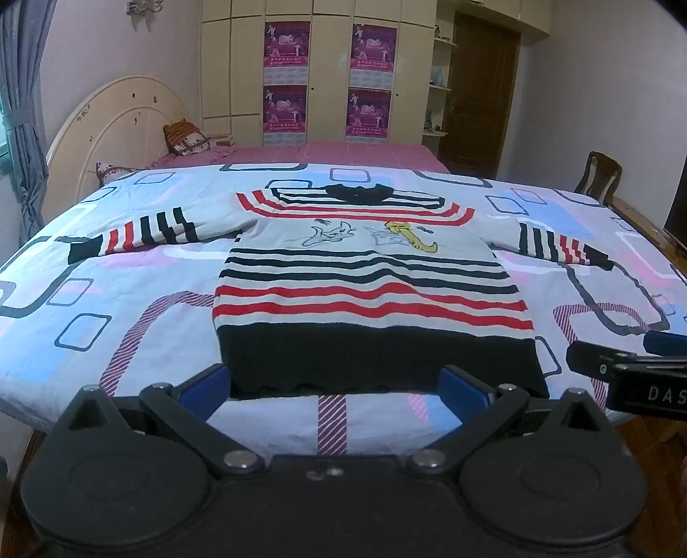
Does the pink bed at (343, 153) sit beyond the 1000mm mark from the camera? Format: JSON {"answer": true}
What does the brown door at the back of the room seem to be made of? Wood
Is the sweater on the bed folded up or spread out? Spread out flat
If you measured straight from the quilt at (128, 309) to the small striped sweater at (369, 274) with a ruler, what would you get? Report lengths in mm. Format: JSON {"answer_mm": 316}
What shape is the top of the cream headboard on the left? The top of the headboard is a rounded arch.
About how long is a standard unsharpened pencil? About 19 cm (7.5 inches)
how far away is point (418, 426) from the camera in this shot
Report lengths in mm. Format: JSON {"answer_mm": 243}
